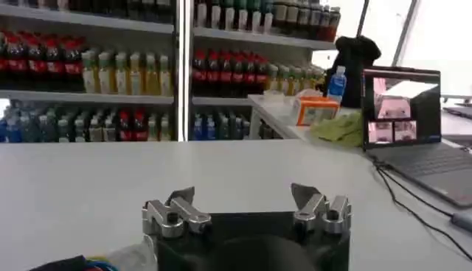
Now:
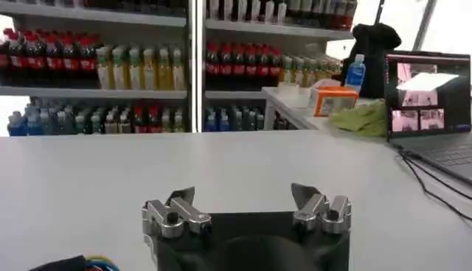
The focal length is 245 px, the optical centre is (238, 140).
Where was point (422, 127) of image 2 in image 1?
[396, 138]
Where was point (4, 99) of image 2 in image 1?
out of view
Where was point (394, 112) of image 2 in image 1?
[370, 124]
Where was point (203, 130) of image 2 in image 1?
[190, 137]
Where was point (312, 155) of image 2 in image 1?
[292, 164]
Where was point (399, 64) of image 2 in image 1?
[375, 78]
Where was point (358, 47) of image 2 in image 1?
[341, 59]
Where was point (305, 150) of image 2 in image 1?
[286, 160]
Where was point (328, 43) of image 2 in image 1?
[313, 52]
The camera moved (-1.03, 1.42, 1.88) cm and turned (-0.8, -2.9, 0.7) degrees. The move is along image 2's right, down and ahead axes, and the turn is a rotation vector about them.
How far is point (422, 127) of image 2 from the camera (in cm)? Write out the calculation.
In image 1: (396, 138)
Lens distortion: small
Corrected for the turn = (396, 138) rotated by (0.8, 2.9, -0.7) degrees = (414, 132)
Disparity in x = 414 − 422 = -8 px, too small to triangulate
Depth by eye ≈ 68.9 cm
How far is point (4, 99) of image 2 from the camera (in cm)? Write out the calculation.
In image 1: out of view, so can't triangulate
Depth by eye ≈ 170.1 cm
